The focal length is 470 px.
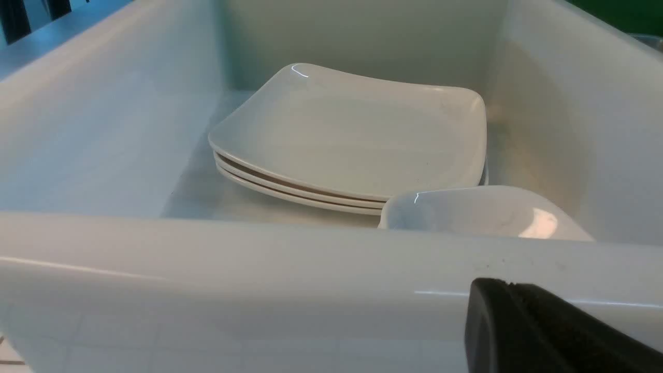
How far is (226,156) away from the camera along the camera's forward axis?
350mm

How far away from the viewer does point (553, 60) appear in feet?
1.339

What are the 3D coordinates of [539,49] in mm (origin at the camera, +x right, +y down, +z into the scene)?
(188, -131, 430)

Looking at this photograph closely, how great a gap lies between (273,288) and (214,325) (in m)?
0.023

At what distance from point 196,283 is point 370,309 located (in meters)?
0.044

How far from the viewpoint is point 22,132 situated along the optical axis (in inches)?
8.19

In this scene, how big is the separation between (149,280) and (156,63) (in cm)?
27.6

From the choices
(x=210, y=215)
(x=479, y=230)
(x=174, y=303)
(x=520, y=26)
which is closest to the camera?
(x=174, y=303)

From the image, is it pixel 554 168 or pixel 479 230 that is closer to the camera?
pixel 479 230

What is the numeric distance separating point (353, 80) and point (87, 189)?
30.1 cm

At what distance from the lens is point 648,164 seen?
0.973 feet

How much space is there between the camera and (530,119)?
43.7 centimetres

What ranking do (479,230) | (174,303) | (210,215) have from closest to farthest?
(174,303)
(479,230)
(210,215)

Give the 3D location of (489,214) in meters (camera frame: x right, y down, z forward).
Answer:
(0.091, 0.013, 0.274)

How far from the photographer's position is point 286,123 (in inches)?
16.84

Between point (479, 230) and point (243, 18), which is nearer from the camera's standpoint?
point (479, 230)

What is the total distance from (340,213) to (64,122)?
17.3 cm

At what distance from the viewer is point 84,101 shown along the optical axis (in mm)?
258

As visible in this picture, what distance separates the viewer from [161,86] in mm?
361

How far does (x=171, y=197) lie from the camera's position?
36.9 centimetres

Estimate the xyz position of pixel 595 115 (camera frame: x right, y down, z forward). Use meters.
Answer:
(0.194, -0.057, 0.350)

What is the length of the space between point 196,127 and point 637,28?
1.894 ft
